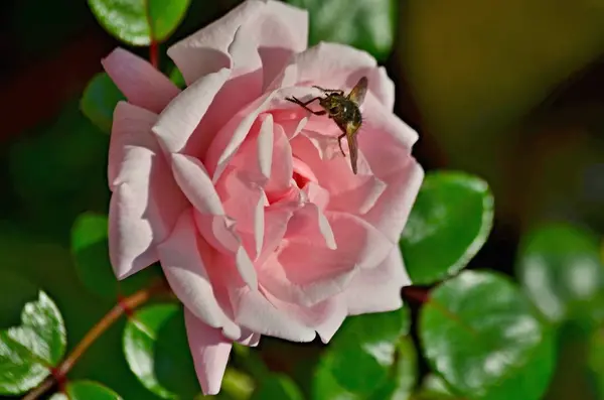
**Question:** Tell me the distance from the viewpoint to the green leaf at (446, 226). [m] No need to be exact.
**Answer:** Estimated at 0.20 meters.

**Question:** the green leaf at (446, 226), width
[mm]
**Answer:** Maybe 13 millimeters.

